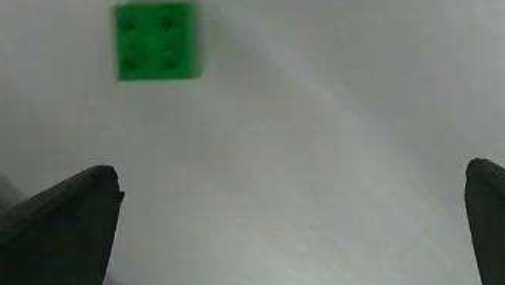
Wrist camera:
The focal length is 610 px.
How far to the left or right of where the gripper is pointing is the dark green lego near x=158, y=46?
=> left 5.7 cm
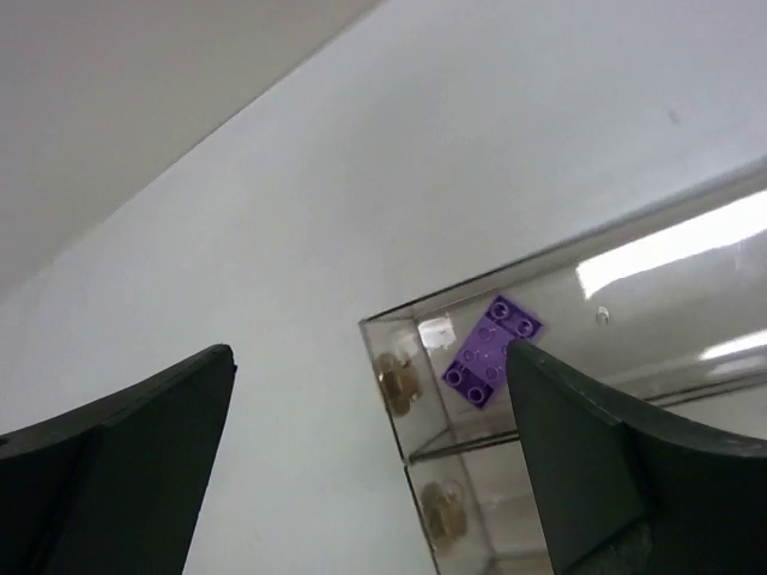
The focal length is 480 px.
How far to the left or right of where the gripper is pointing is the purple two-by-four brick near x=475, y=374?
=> right 5.8 cm
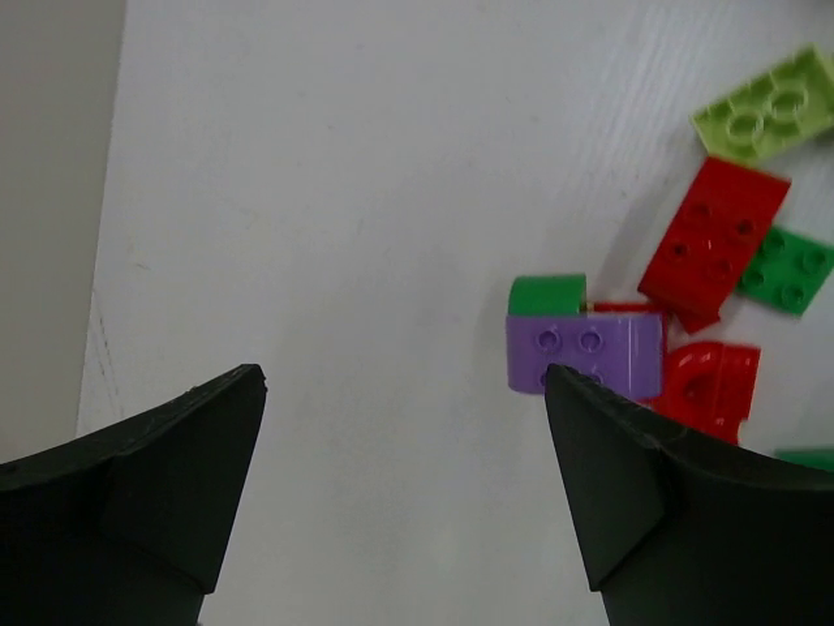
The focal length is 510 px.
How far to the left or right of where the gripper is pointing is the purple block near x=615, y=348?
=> right 8.0 cm
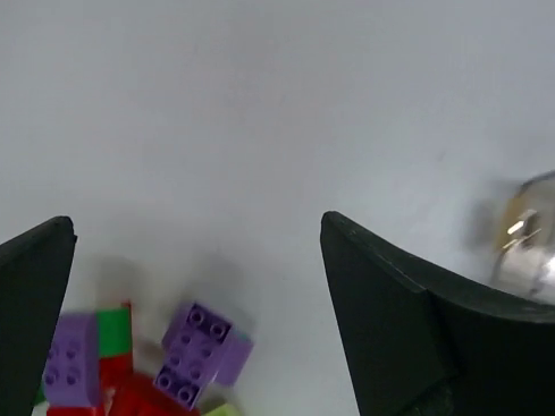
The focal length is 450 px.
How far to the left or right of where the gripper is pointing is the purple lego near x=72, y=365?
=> left 8.8 cm
